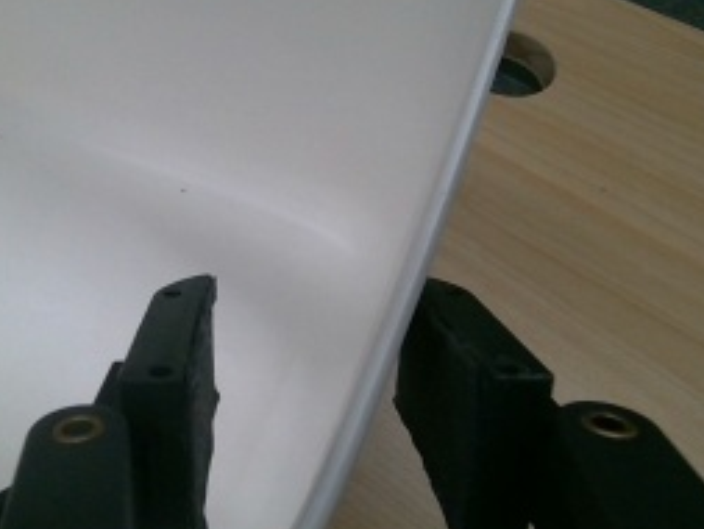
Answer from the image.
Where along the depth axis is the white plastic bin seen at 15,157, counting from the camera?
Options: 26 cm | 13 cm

26 cm

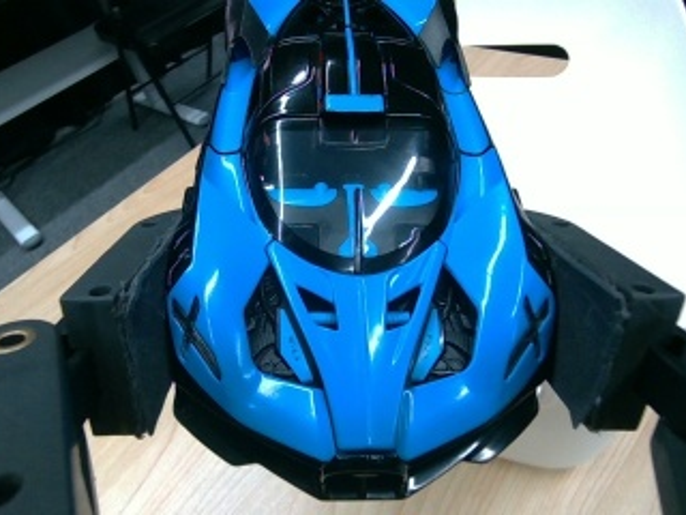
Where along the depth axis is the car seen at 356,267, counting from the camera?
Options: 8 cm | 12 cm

8 cm

